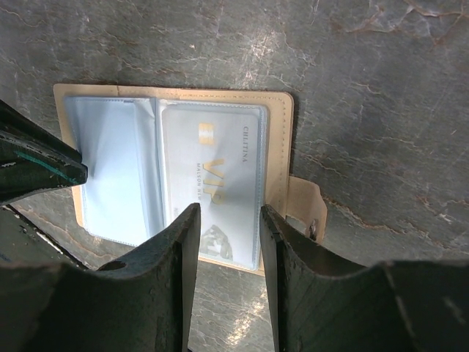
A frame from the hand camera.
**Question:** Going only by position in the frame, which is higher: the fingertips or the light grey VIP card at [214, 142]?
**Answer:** the light grey VIP card at [214, 142]

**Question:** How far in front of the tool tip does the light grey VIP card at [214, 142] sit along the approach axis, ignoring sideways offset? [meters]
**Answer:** 0.03

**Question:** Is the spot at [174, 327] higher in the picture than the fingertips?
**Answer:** no

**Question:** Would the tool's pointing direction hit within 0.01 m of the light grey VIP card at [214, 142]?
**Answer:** no

